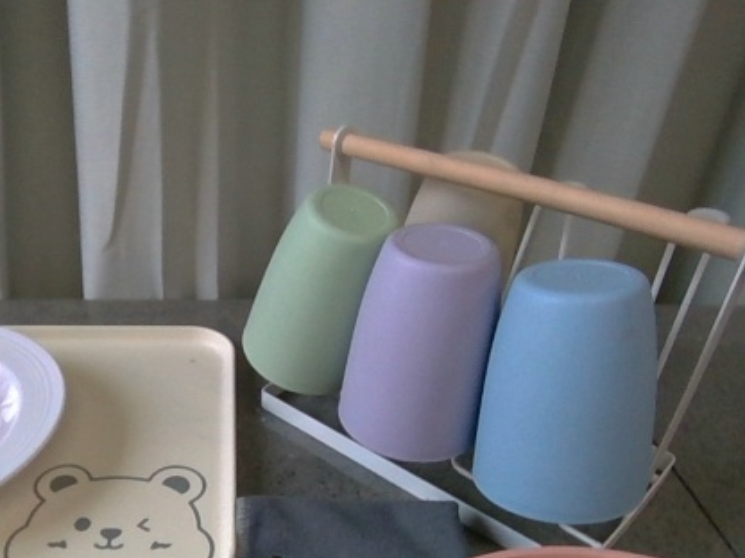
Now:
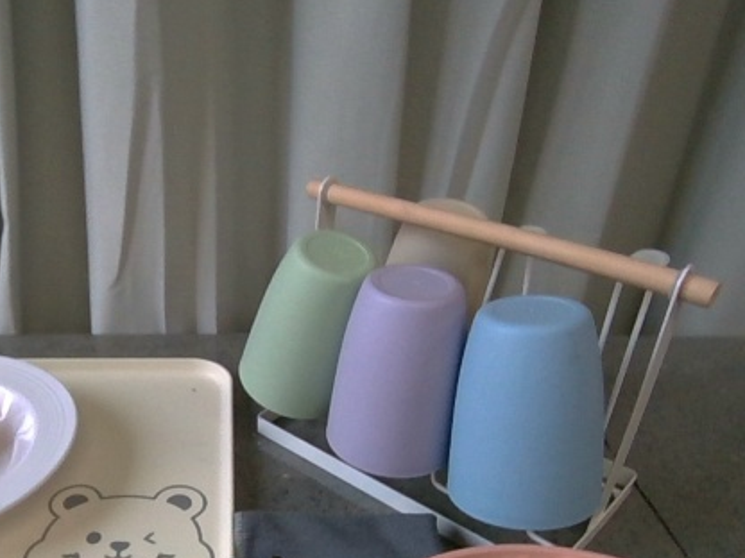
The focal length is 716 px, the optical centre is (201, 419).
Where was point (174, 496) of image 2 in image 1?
[171, 478]
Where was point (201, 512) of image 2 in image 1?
[200, 496]
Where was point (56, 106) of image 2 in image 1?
[43, 47]
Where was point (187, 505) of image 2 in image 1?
[184, 488]
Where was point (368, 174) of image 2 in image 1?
[385, 125]
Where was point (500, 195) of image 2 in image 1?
[528, 150]
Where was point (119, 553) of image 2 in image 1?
[110, 541]
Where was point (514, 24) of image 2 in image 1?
out of view
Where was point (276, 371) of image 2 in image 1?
[284, 341]
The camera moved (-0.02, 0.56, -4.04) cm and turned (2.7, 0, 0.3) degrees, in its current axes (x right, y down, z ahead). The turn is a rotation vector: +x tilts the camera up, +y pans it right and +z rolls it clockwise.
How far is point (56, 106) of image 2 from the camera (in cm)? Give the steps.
Match in image 1: (43, 47)
Lens distortion: small
With the camera's turn undone = (43, 47) rotated by (-2.7, 0, -0.3) degrees = (45, 90)
Disparity in y = 90 - 106 = -16 px
Pixels from centre = 90 - 419 = -329 px
Depth = (focal length * move down - pixels from centre * move ahead) / disparity = (716 * 0.56 - (-329) * (-4.04)) / (-16) = (400.96 - 1329.16) / (-16) = -928.2 / (-16) = 58.0 cm
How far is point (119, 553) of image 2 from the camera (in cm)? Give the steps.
Match in image 1: (110, 541)
Lens distortion: small
With the camera's turn undone = (110, 541) rotated by (-2.7, 0, -0.3) degrees = (110, 577)
Disparity in y = 577 - 553 = 24 px
Pixels from centre = 577 - 419 = 158 px
Depth = (focal length * move down - pixels from centre * move ahead) / disparity = (716 * 0.56 - 158 * (-4.04)) / 24 = (400.96 - (-638.32)) / 24 = 1039.28 / 24 = 43.3 cm
